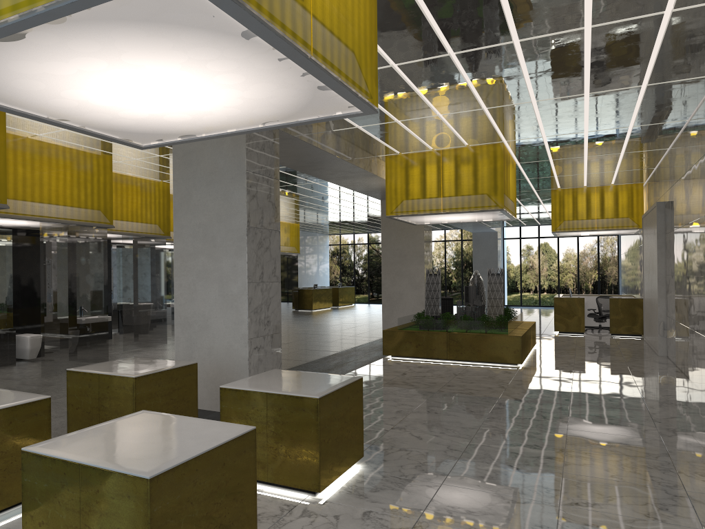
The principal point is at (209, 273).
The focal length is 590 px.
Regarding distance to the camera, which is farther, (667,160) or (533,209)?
(533,209)

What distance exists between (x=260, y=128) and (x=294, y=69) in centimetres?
183

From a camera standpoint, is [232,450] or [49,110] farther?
[49,110]

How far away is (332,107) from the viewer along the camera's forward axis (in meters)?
5.81

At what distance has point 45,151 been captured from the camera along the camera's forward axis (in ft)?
47.8

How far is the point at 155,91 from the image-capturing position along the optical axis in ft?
17.2

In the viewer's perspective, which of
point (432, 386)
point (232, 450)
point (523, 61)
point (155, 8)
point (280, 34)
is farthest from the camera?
point (432, 386)

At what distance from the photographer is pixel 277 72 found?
4.79m

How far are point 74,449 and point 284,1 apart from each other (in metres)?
3.67

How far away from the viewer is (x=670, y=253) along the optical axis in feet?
53.8

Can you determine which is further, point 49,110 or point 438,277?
point 438,277

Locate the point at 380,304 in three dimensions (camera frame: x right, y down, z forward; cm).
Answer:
(1403, 252, 4835)

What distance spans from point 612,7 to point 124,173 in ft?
47.1

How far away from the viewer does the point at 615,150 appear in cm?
1644

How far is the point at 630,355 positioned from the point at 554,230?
26.2 ft

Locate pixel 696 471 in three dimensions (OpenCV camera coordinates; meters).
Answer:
(6.08, 2.48, 7.35)

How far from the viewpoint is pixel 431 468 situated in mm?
7528

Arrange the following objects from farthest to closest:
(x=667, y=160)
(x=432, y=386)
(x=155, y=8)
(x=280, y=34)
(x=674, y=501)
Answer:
(x=667, y=160), (x=432, y=386), (x=674, y=501), (x=280, y=34), (x=155, y=8)

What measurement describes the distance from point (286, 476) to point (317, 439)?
604mm

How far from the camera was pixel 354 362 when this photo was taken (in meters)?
16.6

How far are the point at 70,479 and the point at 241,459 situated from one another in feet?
4.77

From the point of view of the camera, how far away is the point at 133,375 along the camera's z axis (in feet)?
26.0

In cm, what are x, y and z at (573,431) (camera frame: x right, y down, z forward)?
(571, 248, 924)
